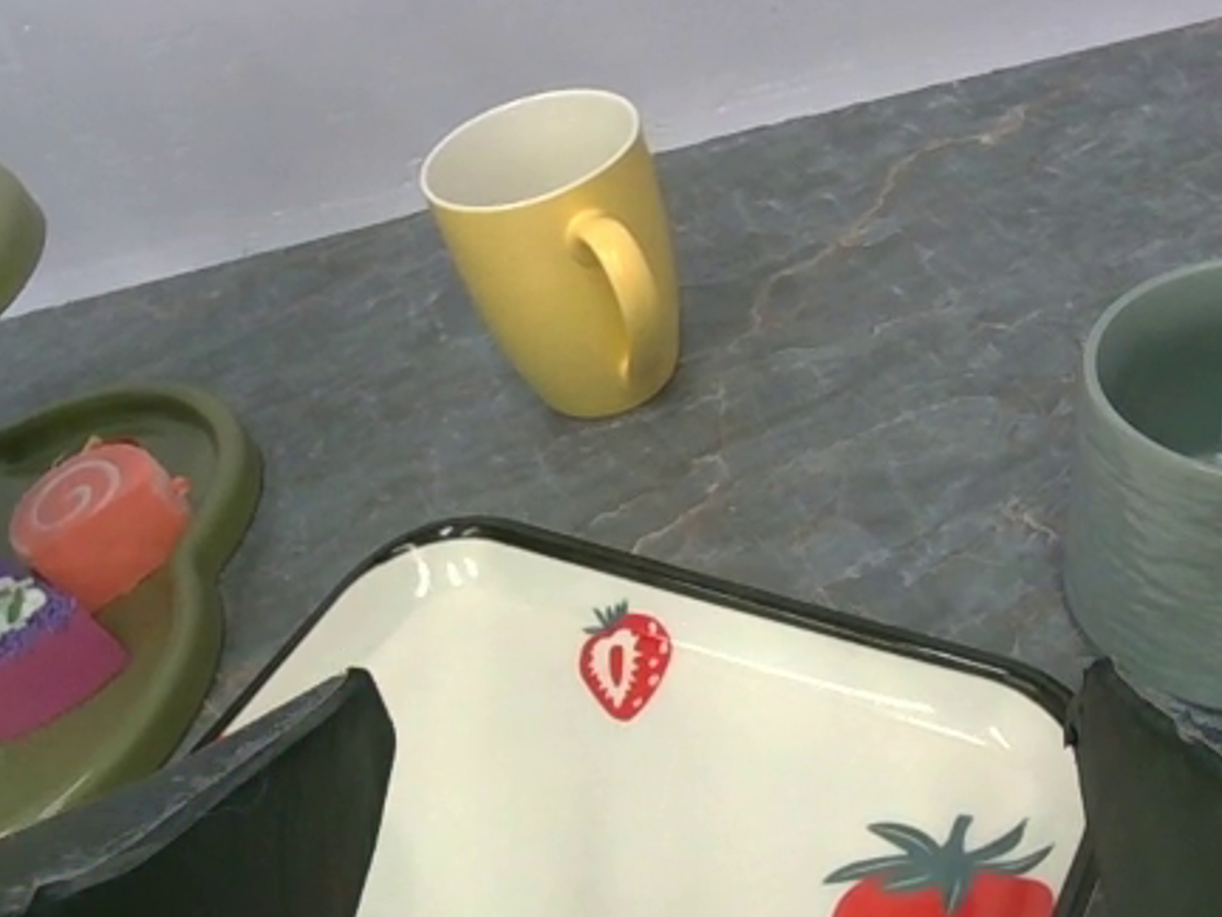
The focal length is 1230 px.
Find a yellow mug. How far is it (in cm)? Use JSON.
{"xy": [524, 216], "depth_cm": 40.0}
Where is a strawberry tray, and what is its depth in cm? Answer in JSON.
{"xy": [725, 890], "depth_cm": 32.6}
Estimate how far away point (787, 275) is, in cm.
52.1
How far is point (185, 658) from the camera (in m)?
0.413
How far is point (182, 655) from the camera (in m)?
0.414
